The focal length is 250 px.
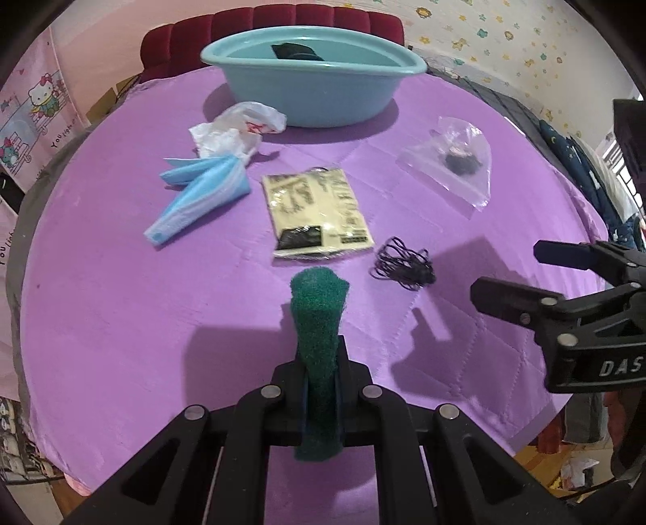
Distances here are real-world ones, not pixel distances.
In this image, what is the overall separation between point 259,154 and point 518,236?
11.35 inches

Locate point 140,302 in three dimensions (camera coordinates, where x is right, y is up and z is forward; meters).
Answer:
(-0.134, -0.017, 0.151)

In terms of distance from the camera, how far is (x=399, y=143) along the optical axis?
0.245m

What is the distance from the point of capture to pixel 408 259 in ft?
0.589

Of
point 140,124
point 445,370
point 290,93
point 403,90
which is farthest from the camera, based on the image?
point 403,90

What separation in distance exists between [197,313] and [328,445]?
0.119 m

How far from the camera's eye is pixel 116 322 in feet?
0.463

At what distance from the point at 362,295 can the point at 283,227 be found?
2.92 inches

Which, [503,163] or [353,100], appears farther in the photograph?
[503,163]

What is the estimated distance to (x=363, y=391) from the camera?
78mm

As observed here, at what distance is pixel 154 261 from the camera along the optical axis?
165 mm

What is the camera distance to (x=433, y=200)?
0.211 meters

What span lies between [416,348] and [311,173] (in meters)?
0.160

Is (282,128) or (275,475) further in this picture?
(282,128)

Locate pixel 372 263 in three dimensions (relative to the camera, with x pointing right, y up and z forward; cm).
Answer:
(4.0, 1.2, 18.1)

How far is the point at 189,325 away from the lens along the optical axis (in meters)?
0.151

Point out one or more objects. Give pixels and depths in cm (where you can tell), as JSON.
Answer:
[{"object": "black tangled cord", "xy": [404, 266]}, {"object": "clear zip bag", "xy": [456, 161]}, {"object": "teal basin", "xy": [315, 92], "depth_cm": 17.8}, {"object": "yellow packet", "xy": [319, 214], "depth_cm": 17.7}, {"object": "purple table", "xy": [121, 303], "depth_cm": 14.8}, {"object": "white crumpled bag", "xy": [233, 129], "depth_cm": 17.5}]

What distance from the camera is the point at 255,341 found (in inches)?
6.00
